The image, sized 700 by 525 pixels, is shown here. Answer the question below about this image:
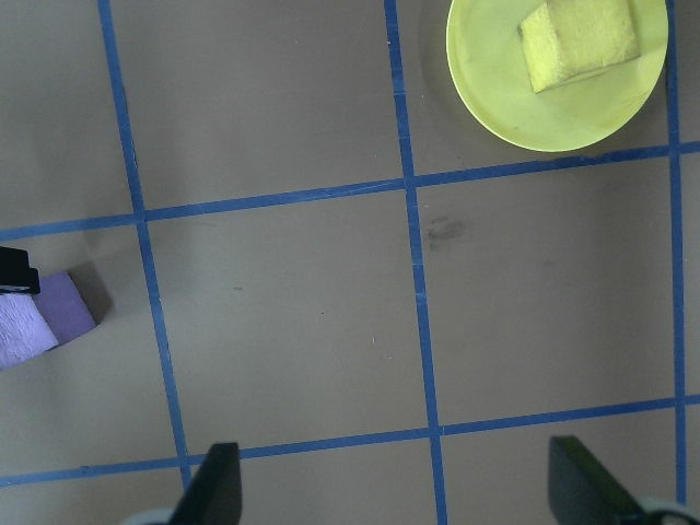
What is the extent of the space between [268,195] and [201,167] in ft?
0.206

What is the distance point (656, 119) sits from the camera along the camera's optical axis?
1.452ft

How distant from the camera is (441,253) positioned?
1.508 feet

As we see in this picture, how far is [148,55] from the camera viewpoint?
43.0 centimetres

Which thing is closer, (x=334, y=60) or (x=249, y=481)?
(x=334, y=60)

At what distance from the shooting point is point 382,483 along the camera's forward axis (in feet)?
1.628

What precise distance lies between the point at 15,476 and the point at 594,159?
0.624 meters

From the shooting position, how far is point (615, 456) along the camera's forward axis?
49.4 centimetres

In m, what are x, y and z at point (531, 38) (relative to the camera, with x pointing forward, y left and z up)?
(0.411, -0.144, 0.182)

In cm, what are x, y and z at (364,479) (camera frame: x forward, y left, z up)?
(49.5, -1.0, -21.3)

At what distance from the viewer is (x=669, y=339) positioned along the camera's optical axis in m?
0.475

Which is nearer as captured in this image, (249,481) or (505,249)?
(505,249)

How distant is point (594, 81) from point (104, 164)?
1.418 ft

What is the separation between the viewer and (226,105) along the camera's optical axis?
437 millimetres

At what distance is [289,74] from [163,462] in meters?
0.383

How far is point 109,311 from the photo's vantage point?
0.466m

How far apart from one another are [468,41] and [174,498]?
0.506 m

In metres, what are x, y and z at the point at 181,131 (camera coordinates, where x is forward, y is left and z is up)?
(0.441, 0.151, 0.114)

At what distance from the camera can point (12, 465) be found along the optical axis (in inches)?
19.29

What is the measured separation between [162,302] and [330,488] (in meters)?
0.243

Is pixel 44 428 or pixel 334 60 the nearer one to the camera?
pixel 334 60
